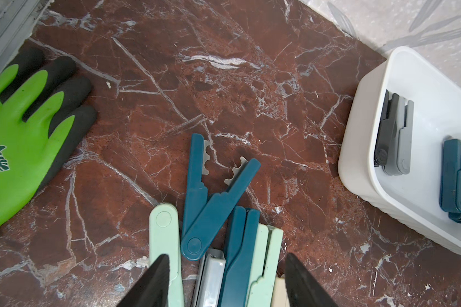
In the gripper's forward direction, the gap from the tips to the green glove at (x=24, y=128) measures 12 centimeters.
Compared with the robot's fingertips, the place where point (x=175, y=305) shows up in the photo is lower.
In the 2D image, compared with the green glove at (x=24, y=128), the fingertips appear lower.
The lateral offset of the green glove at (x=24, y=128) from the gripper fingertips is 21 centimeters to the left.
